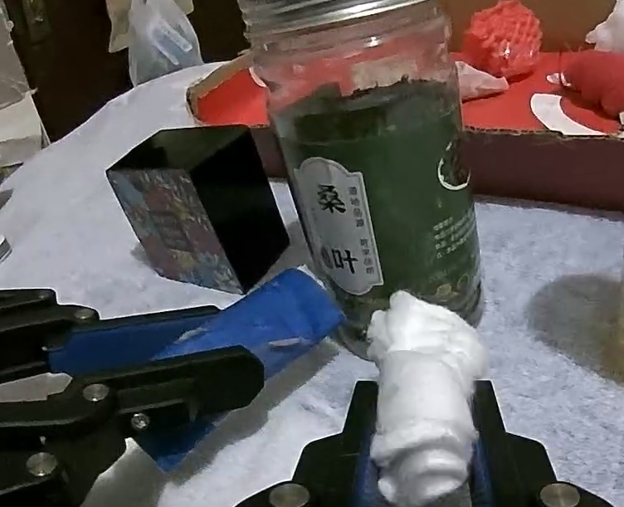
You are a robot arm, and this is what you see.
Q: Give an estimate of the distance between the surface at (381, 269) and the surface at (222, 16). Reply in plain English.
A: The distance is about 65 inches.
Q: How far into the scene is the surface at (550, 183), counting from the camera? Reply in plain English.
A: I'd say 8 inches.
Q: Could you tell me how far apart the surface at (216, 80) and the surface at (102, 53) really are? Reply in plain English.
A: Best guess: 44 inches.
Q: Range to the surface at (216, 80)? Reply in plain English.
A: Approximately 13 inches.
Q: Give the 3D distance separating the surface at (41, 423) and the surface at (288, 313). Reply in plain English.
A: Around 3 inches.
Q: Please identify which of the surface at (381, 269) and the surface at (102, 53) is nearest the camera. Reply in plain English.
A: The surface at (381, 269), it seems.
